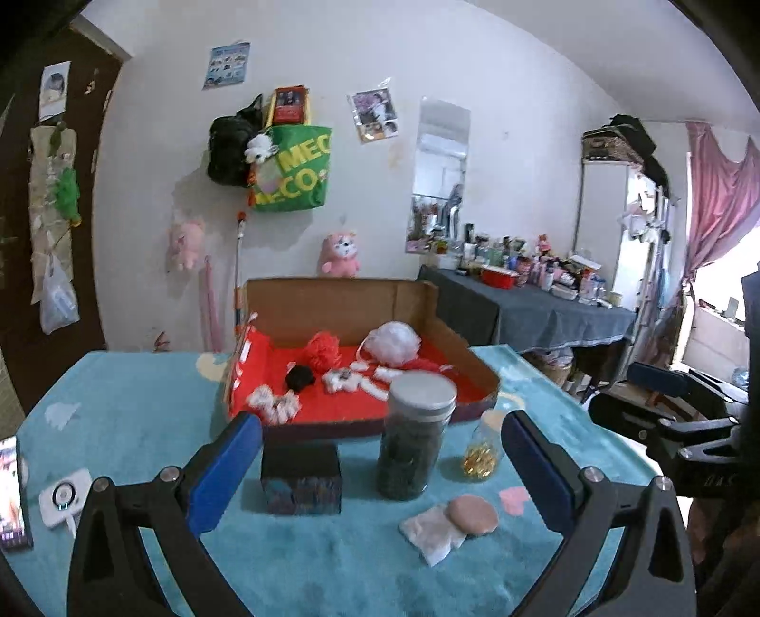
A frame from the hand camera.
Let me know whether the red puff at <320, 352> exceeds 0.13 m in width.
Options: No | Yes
No
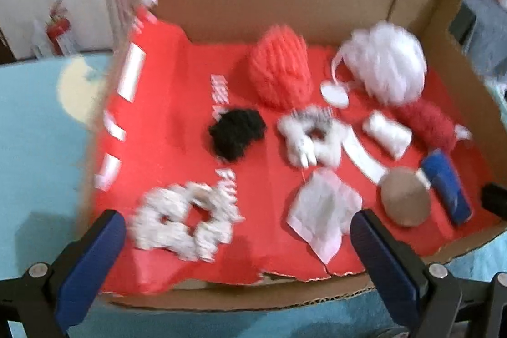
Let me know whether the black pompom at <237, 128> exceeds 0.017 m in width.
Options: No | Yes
Yes
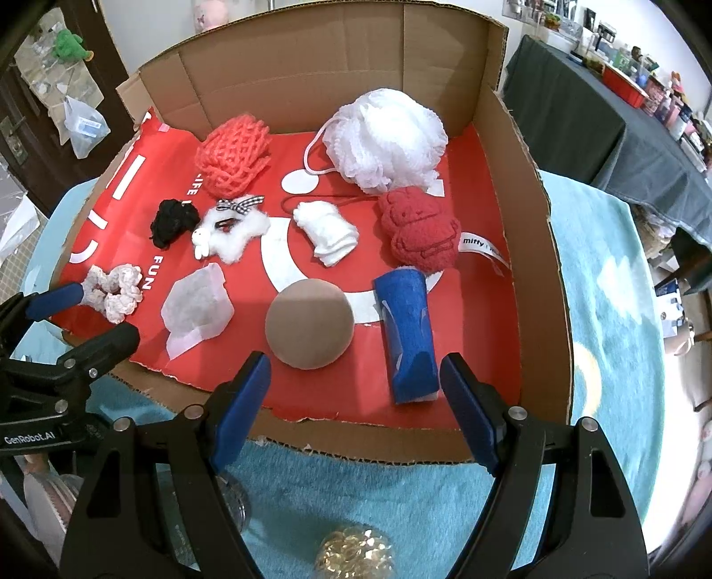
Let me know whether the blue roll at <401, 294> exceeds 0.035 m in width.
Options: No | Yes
No
